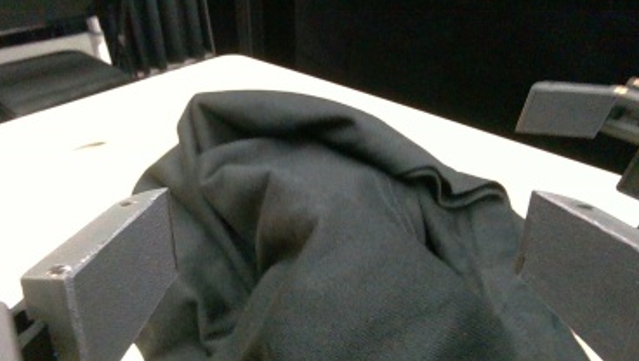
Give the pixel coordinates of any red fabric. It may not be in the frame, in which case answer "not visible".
not visible
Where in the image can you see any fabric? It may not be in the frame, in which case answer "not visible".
[353, 257]
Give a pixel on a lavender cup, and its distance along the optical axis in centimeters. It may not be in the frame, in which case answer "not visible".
not visible
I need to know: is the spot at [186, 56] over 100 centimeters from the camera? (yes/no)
yes
